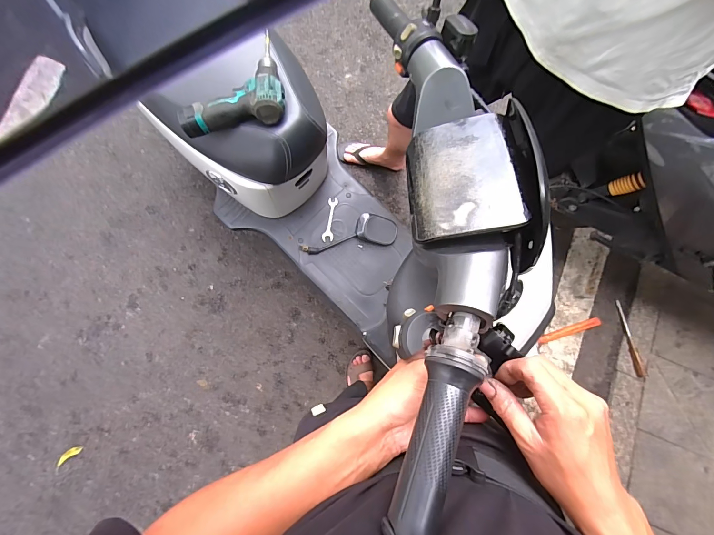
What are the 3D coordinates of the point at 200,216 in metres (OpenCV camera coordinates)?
(-0.613, -0.199, 1.329)

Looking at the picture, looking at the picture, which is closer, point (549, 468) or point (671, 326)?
point (549, 468)

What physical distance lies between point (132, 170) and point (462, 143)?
1428 mm

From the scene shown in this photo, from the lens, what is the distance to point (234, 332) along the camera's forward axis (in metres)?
1.274

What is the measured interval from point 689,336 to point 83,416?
2253mm

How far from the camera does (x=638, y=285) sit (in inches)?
53.55

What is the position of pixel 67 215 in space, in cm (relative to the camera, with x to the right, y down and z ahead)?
(-112.4, -20.2, 131.7)

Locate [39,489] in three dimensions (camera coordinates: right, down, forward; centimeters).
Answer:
(-104.0, 72.7, 111.2)

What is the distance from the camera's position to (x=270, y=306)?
1303 millimetres

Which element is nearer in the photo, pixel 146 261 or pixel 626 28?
pixel 626 28

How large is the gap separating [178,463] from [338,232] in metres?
0.975

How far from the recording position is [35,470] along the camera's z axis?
1.120 m

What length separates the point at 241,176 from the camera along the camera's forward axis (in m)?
0.769

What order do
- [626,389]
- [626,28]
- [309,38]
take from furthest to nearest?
[309,38]
[626,389]
[626,28]

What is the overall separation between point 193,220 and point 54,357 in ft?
2.229

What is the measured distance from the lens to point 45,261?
125.9cm

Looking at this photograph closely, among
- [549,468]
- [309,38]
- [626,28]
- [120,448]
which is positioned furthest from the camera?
[309,38]

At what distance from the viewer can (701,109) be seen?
0.834 metres

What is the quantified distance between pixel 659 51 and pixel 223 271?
1282mm

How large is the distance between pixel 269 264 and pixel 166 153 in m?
0.665

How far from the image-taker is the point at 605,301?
1.344m

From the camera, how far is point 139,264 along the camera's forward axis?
1.286 meters
